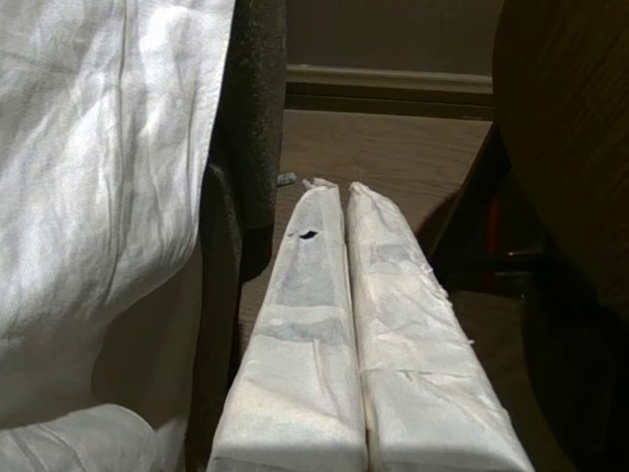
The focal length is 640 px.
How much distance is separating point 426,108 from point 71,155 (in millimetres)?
765

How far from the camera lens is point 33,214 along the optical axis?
0.575 ft

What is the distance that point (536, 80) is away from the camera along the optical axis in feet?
1.105

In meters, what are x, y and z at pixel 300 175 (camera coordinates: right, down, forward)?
(-0.019, -0.082, 0.882)

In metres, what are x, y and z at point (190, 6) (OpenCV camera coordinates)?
(-0.041, -0.076, 0.213)

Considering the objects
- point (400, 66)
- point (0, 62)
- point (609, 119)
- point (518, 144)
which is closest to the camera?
point (0, 62)

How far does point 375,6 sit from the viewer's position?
760 mm

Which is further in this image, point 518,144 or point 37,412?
point 518,144

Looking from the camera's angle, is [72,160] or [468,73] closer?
[72,160]

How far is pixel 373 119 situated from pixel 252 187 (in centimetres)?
39.5

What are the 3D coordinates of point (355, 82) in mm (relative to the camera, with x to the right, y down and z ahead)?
(55, -206, 871)

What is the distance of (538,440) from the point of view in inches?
29.46

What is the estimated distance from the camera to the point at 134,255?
0.203m

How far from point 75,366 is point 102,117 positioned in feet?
0.275

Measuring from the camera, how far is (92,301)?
19.0 cm

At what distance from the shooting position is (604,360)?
70.8cm

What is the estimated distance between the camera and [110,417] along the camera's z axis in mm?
233

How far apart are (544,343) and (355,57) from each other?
16.76 inches

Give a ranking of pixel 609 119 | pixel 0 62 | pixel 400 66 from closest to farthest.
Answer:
pixel 0 62 → pixel 609 119 → pixel 400 66

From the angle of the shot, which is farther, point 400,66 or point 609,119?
point 400,66

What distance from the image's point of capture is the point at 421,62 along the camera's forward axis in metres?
0.849

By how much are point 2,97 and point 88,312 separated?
6.6 centimetres

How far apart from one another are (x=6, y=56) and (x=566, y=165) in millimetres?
259
